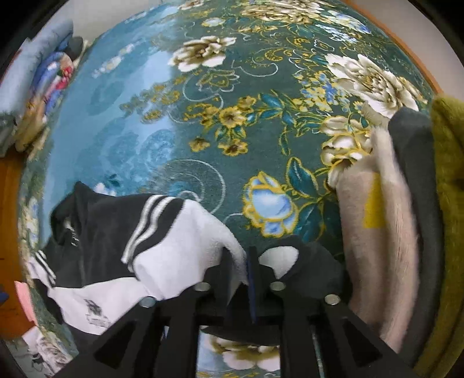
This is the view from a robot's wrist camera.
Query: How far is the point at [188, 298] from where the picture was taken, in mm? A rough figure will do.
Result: 68 millimetres.
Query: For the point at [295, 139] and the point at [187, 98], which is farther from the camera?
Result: The point at [187, 98].
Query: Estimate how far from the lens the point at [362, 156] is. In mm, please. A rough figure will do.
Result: 215 millimetres.
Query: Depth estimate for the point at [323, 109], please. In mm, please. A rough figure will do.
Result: 244 millimetres.
